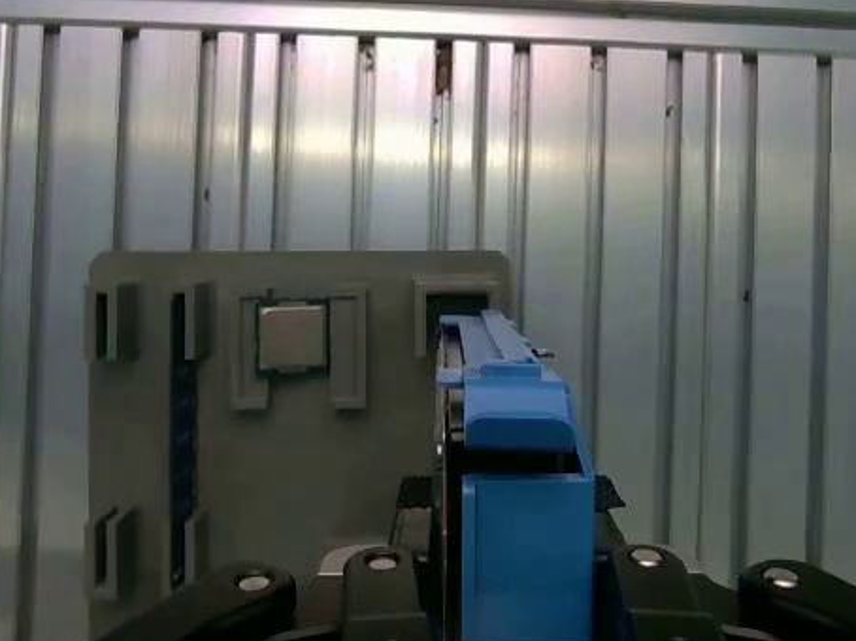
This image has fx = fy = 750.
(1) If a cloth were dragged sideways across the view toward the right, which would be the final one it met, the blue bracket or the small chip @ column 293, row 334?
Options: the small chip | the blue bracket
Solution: the blue bracket
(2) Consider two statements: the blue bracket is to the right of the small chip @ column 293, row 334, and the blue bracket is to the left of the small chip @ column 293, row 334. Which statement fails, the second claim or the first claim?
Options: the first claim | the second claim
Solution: the second claim
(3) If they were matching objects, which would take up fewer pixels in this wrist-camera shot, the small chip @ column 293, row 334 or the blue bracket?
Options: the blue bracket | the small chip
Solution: the small chip
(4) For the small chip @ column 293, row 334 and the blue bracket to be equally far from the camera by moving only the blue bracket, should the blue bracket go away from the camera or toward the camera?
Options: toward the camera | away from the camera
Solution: away from the camera
